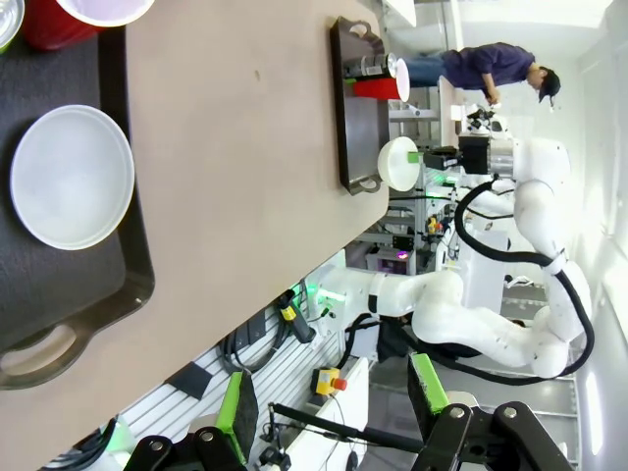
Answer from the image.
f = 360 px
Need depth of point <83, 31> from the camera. about 19.2 centimeters
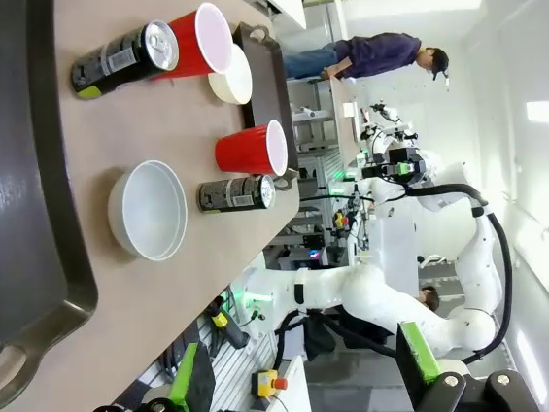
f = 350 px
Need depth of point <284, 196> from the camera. about 96.3 centimeters
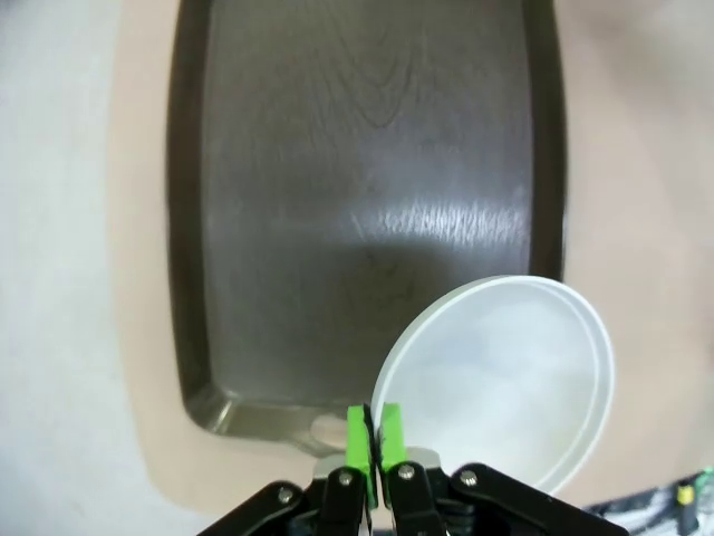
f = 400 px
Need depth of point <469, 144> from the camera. about 27.6 centimeters
